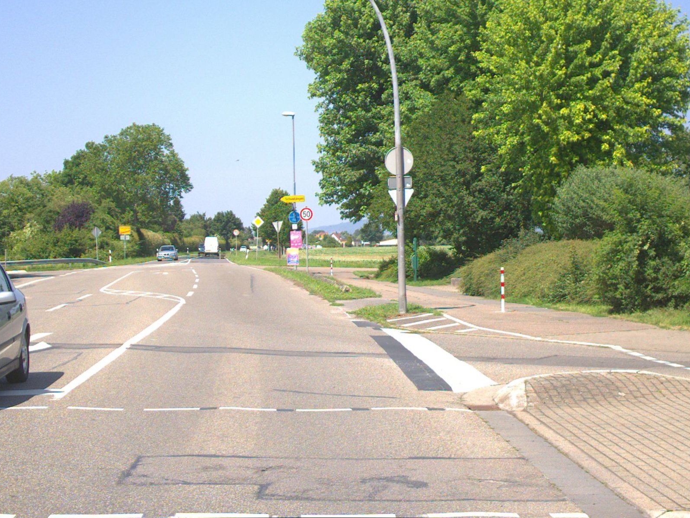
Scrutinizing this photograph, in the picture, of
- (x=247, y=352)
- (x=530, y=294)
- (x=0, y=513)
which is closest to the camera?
(x=0, y=513)

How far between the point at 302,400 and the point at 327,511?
5.68m

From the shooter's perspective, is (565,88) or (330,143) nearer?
(565,88)

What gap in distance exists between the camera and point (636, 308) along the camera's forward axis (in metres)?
28.9

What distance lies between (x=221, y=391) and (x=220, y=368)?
277 centimetres

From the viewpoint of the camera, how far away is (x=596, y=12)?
173 ft

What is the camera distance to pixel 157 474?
955 cm

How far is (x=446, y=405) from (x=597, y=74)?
132 ft

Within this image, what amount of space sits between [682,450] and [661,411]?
2.29 meters

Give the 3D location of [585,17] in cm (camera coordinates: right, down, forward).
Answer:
(851, -850, 5242)

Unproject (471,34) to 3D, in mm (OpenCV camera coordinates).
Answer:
(5186, -9127, 60549)

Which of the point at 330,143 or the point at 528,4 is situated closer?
the point at 528,4

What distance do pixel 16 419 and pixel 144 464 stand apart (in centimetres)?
265

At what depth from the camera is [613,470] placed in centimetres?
991

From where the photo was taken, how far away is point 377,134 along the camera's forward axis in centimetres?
6851

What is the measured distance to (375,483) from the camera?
30.5ft

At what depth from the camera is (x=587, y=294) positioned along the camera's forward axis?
3318cm

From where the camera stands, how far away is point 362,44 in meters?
67.7

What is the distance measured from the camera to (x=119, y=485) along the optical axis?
9.09 metres

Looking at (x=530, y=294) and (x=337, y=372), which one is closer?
(x=337, y=372)

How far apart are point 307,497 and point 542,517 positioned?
4.84 feet

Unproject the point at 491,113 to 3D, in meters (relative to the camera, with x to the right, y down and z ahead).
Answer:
(5.40, -5.31, 54.45)

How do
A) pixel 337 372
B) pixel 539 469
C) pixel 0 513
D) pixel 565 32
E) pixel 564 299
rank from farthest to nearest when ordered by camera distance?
pixel 565 32 → pixel 564 299 → pixel 337 372 → pixel 539 469 → pixel 0 513
